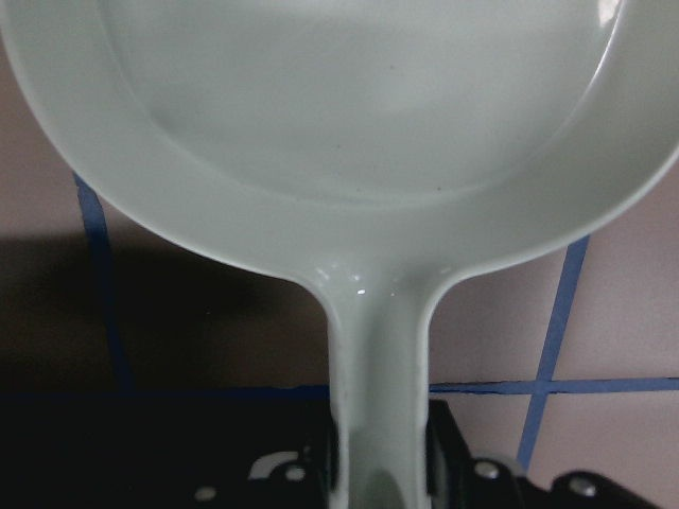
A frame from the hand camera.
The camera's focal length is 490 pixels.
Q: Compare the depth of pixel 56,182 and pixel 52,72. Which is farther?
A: Pixel 56,182 is the farther one.
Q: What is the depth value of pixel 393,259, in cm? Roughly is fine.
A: The camera is 16 cm from pixel 393,259.
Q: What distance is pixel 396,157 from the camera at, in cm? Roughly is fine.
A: 20 cm, roughly.
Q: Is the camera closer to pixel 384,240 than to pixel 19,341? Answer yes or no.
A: yes
